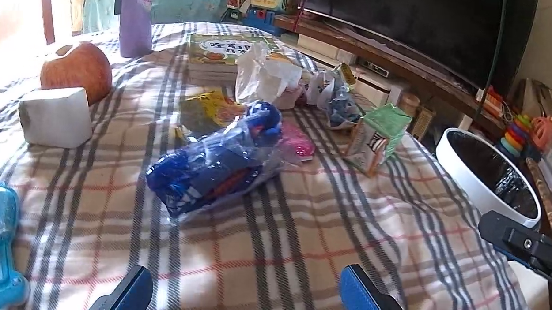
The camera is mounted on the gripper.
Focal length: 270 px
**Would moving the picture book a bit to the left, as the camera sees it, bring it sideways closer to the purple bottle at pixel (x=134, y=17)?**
yes

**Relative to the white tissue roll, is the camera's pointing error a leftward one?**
no

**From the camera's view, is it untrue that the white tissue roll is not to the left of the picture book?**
yes

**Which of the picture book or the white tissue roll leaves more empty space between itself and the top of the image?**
the white tissue roll

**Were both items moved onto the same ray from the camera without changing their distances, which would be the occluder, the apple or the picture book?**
the apple

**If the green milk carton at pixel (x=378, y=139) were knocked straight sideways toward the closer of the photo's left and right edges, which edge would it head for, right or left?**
right

